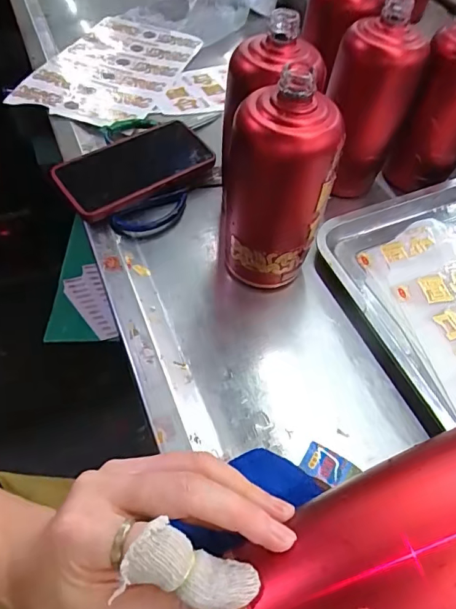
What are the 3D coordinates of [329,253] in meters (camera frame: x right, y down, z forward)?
(0.101, -0.050, 0.450)

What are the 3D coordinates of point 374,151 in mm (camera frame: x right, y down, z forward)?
(162, -169, 502)

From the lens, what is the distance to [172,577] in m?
0.19

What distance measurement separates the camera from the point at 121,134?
550mm

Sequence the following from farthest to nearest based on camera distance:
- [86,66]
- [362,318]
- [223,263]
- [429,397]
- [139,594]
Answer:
[86,66], [223,263], [362,318], [429,397], [139,594]

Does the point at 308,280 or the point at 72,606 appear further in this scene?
the point at 308,280

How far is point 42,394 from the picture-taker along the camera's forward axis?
1245mm

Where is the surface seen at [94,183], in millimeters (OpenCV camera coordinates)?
(-160, -145, 541)

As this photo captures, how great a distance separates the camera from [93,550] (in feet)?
0.64

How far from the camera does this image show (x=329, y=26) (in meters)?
0.51

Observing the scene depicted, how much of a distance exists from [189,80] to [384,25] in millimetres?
343

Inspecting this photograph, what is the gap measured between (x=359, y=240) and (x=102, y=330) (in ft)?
1.37

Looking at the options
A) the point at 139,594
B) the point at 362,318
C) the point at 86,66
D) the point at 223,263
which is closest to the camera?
the point at 139,594

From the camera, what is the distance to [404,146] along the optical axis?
1.697ft

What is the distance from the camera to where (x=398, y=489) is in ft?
0.73

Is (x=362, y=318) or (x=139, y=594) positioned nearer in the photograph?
(x=139, y=594)

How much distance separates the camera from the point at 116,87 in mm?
650

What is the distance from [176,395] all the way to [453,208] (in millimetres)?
373

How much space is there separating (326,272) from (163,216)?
18.2 centimetres

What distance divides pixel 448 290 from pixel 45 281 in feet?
3.50

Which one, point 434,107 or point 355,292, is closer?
point 355,292

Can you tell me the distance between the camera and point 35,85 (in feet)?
2.05

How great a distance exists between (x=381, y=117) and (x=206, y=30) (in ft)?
1.74
